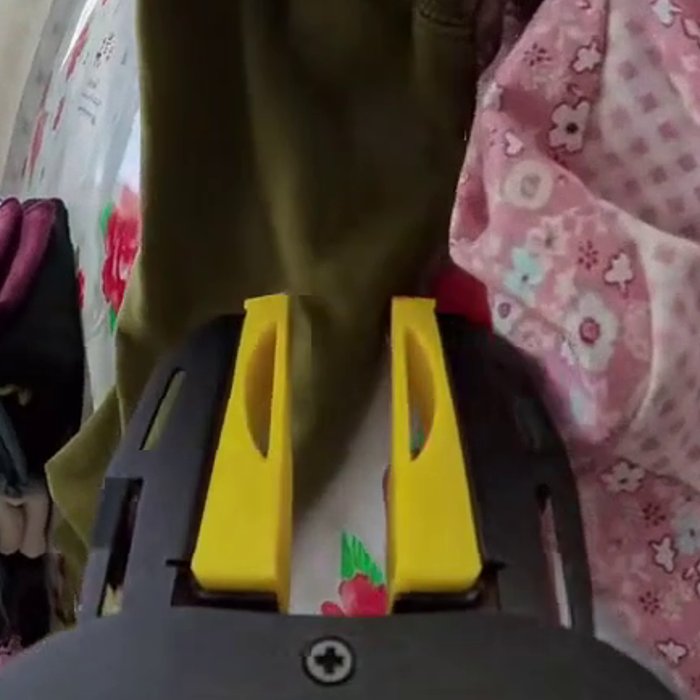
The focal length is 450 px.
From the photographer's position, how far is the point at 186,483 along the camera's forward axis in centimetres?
7.2

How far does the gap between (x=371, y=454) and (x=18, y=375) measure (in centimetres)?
41.3

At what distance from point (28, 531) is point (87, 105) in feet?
2.18

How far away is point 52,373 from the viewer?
403 mm

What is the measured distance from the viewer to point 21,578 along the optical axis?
0.67 m

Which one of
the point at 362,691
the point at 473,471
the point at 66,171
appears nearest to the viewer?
the point at 362,691

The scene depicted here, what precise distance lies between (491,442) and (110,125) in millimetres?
514

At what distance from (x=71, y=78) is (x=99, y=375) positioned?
70.9cm

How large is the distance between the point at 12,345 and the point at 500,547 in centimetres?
47.4

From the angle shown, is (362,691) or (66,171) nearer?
(362,691)

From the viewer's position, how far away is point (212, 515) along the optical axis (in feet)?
0.22

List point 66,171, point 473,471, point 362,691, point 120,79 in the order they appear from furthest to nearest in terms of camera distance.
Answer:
point 66,171, point 120,79, point 473,471, point 362,691

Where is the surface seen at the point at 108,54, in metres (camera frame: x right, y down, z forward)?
(-0.325, -0.399, 0.476)

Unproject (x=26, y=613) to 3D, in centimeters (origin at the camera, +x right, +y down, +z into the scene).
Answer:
(-66.8, 58.1, 72.1)

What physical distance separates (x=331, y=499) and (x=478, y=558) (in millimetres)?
108

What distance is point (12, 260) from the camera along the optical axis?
0.42m

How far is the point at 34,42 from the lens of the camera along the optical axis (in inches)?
39.01

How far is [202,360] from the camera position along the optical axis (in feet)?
0.31

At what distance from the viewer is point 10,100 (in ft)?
3.40

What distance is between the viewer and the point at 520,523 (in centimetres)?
6.9

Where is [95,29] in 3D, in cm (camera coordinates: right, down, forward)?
(-44.5, -56.1, 59.2)

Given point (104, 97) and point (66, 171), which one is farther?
point (66, 171)

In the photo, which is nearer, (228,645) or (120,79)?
(228,645)
